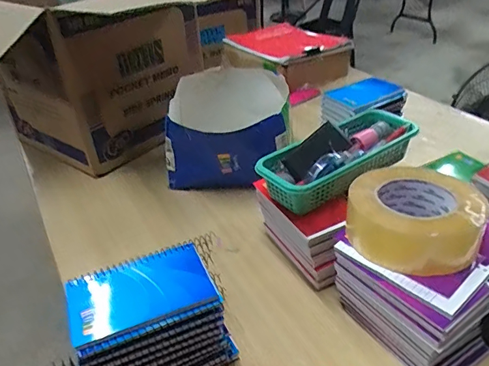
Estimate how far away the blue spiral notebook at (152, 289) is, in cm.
41.1
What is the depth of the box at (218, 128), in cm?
75.5
